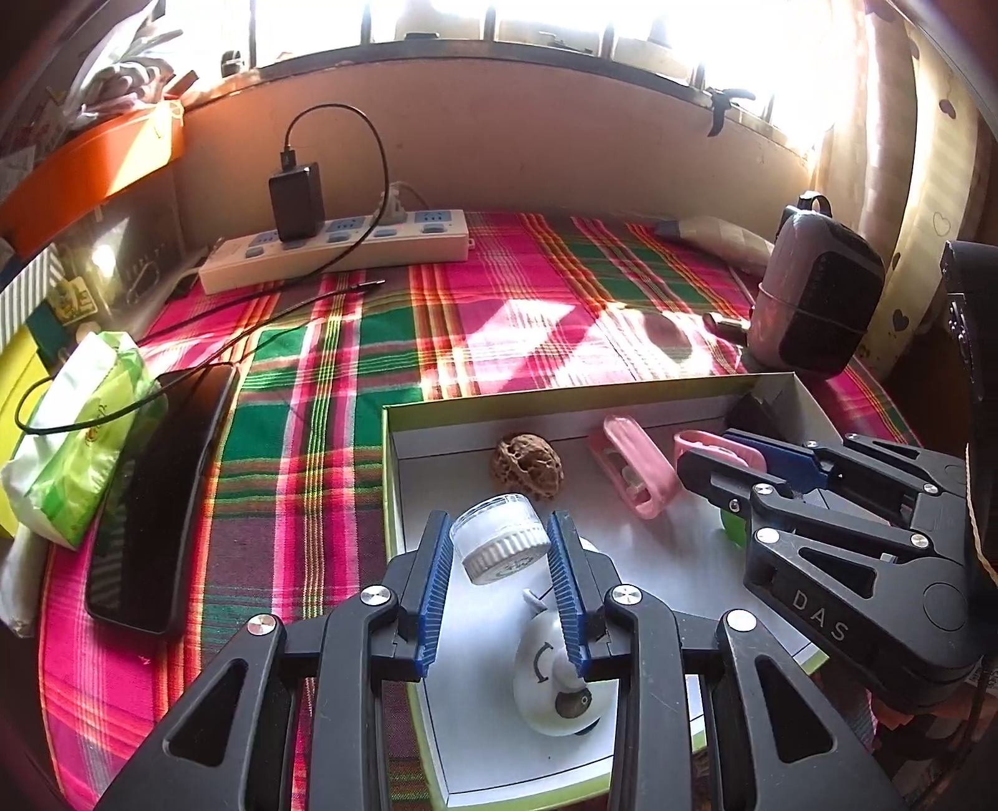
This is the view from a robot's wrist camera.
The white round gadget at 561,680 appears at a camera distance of 9.5 cm.
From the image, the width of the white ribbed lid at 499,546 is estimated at 2.5 cm.
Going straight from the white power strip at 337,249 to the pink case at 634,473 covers 27.7 cm.
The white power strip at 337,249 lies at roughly 27.2 cm from the camera.
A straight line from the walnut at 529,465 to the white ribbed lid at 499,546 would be 4.9 cm long.
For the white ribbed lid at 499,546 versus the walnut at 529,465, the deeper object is the walnut.
